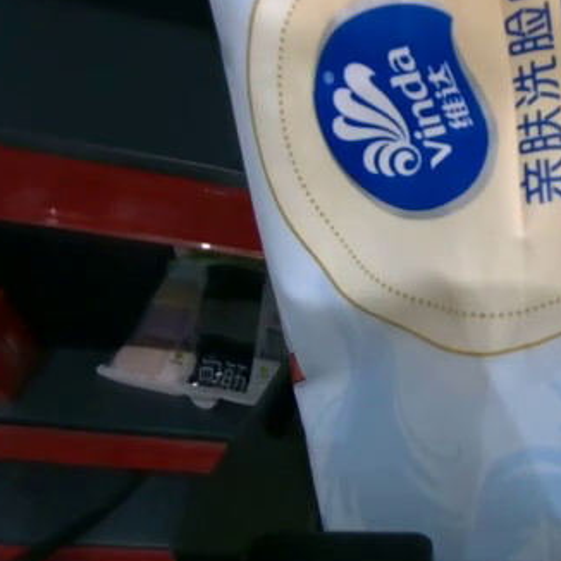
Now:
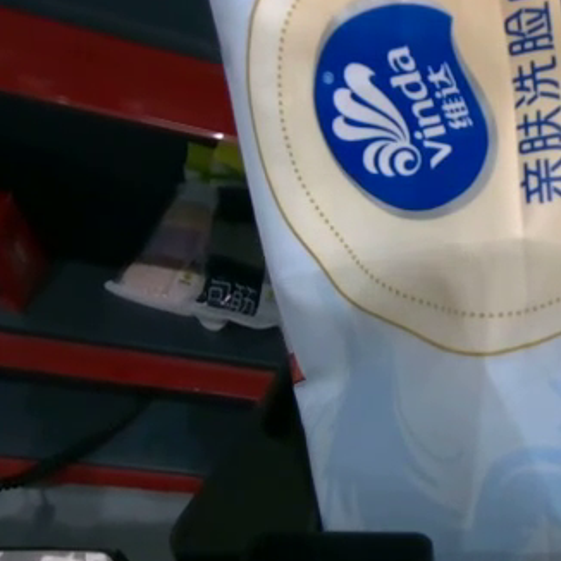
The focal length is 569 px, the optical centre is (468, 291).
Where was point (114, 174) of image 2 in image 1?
[105, 257]
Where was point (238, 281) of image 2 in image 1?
[229, 359]
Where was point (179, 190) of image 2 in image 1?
[170, 268]
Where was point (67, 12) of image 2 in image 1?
[52, 142]
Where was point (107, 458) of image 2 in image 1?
[102, 538]
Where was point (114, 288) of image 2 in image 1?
[106, 371]
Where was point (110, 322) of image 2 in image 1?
[103, 407]
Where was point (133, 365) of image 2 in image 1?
[126, 449]
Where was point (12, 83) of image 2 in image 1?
[0, 209]
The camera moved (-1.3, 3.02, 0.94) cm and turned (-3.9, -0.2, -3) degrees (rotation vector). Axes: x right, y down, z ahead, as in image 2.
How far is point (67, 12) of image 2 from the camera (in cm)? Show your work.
Match in image 1: (52, 142)
Lens distortion: small
With the camera's turn undone = (52, 142) rotated by (3.9, 0.2, 3) degrees = (56, 78)
Shift in y = 78 - 12 = 66 px
Pixels from centre = 78 - 291 = -213 px
Depth = (focal length * move down - pixels from centre * move ahead) / shift = (569 * 3.02 - (-213) * 0.94) / 66 = (1718.38 - (-200.22)) / 66 = 1918.6 / 66 = 29.1 cm
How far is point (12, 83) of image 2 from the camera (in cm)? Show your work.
Match in image 1: (0, 209)
Lens distortion: small
With the camera's turn undone = (0, 209) rotated by (3.9, 0.2, 3) degrees = (3, 145)
Shift in y = 145 - 83 = 62 px
Pixels from centre = 145 - 291 = -146 px
Depth = (focal length * move down - pixels from centre * move ahead) / shift = (569 * 3.02 - (-146) * 0.94) / 62 = (1718.38 - (-137.24)) / 62 = 1855.62 / 62 = 29.9 cm
